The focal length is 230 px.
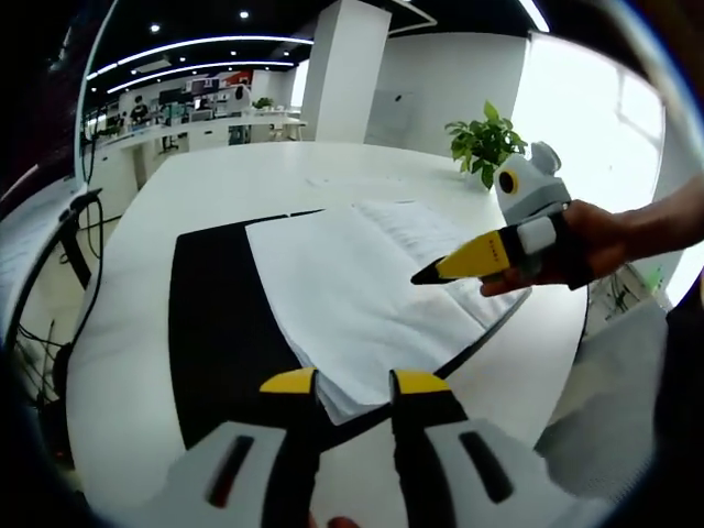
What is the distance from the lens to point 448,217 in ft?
1.571

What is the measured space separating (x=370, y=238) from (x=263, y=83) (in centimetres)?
754.0

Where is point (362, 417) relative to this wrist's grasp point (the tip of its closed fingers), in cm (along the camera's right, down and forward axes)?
(0.2, 5.6, 3.0)

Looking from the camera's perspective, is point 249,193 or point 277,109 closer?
point 249,193

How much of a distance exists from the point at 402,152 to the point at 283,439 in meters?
1.294

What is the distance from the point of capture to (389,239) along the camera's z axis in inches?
13.21

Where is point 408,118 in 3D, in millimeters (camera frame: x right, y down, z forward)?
(749, -2025, 2693)

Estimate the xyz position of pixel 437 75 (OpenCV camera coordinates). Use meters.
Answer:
(1.075, -2.459, 2.119)

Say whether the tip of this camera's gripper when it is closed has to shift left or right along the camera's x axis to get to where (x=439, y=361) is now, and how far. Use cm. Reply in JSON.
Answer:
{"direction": "right", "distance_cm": 7.4}

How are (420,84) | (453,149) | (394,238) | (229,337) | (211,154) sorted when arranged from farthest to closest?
(420,84)
(453,149)
(211,154)
(394,238)
(229,337)

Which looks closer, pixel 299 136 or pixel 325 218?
pixel 325 218

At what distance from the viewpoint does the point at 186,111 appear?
3110 millimetres

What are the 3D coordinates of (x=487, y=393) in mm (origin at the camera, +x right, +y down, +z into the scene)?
(126, 122, 168)

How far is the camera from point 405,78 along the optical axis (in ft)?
8.153

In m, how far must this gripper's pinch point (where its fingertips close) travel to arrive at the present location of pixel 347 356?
0.071

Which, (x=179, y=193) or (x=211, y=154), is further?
(x=211, y=154)

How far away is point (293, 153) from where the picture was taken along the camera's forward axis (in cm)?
72.5

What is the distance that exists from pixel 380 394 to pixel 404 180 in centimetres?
60.4

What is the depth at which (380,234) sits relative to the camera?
34.2 cm

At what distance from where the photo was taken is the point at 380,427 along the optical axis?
0.462ft

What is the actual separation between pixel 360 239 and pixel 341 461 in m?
0.271

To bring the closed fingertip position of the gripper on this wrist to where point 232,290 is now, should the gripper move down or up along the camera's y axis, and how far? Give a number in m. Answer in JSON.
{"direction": "up", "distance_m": 0.030}

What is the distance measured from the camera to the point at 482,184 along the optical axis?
79.1cm

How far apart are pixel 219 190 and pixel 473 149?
87.7cm

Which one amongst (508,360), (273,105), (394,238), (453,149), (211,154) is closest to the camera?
(508,360)

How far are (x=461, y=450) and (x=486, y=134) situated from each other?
101.8 centimetres

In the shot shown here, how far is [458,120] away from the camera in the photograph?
7.127 feet
